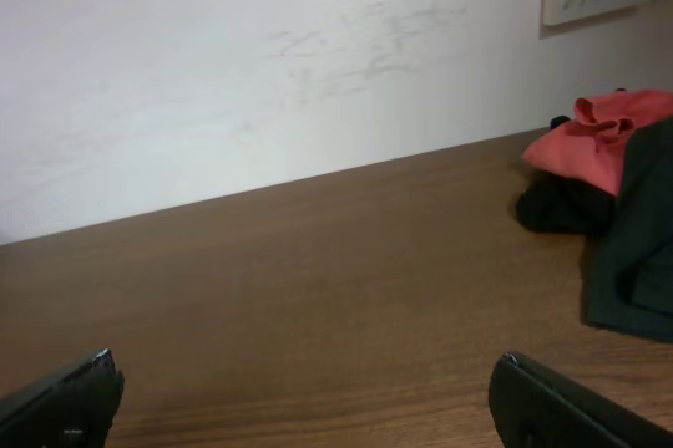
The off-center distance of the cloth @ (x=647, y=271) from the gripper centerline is 0.248 meters right.
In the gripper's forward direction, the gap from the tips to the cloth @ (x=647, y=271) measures 0.180 meters.
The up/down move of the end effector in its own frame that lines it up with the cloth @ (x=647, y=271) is 0.082 meters down.
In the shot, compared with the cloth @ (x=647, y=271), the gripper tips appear lower.
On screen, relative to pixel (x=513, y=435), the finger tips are higher.
